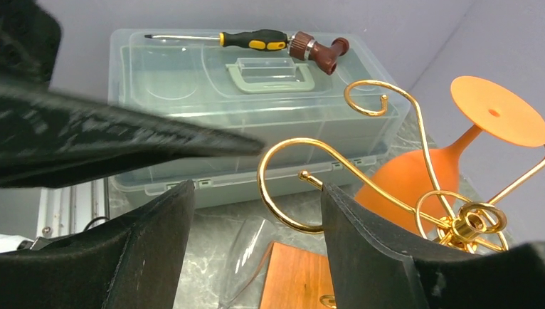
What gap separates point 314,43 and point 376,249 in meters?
0.406

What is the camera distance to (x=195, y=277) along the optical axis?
0.438m

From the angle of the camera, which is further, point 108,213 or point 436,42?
point 436,42

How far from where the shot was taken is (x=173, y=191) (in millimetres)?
128

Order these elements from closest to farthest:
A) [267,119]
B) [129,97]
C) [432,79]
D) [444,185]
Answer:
[444,185], [129,97], [267,119], [432,79]

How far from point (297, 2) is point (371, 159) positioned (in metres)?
0.280

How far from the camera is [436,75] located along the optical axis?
720mm

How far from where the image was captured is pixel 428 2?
1.910 ft

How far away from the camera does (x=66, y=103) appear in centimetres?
6.3

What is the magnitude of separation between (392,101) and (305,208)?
0.229 meters

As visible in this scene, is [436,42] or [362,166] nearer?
[362,166]

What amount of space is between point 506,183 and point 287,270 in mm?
481

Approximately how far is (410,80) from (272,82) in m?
0.497

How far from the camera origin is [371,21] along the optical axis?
0.573 meters

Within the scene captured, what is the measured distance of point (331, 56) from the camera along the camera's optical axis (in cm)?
42.3

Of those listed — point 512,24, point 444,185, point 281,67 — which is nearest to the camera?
point 444,185

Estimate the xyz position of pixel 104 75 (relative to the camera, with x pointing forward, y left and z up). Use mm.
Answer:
(473, 262, 124)

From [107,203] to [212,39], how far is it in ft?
0.987

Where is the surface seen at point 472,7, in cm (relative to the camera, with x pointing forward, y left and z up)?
(62.5, -40.9, 30.0)

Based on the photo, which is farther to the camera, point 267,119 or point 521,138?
point 267,119

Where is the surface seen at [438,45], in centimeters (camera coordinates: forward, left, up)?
(69.2, -37.4, 24.4)

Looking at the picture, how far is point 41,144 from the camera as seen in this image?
61 millimetres

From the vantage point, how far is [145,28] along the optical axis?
1.448 ft
